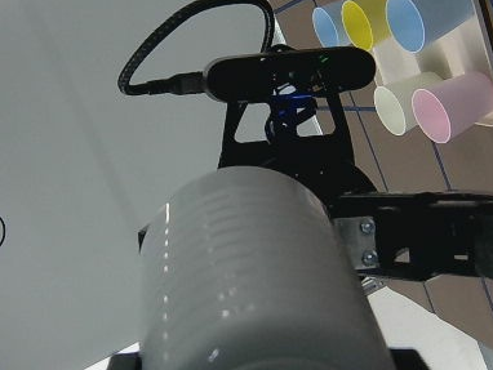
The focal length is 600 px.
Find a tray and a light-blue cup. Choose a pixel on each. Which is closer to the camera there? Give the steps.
Tray: pixel (462, 50), depth ≈ 78.7 cm
Light-blue cup: pixel (430, 9), depth ≈ 69.6 cm
Compare the depths: 69.6 < 78.7
Closer to the camera: light-blue cup
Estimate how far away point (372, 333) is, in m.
0.136
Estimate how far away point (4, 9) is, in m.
1.686
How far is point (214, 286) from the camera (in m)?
0.139
